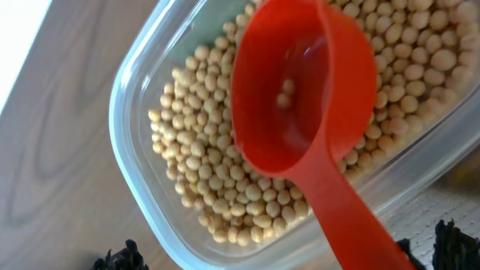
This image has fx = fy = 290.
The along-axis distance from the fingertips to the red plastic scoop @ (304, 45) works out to 61mm.
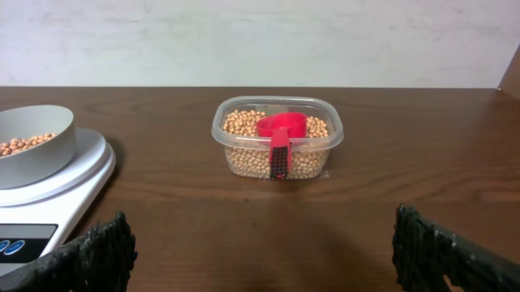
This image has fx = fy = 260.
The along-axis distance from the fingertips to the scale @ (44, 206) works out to 150mm.
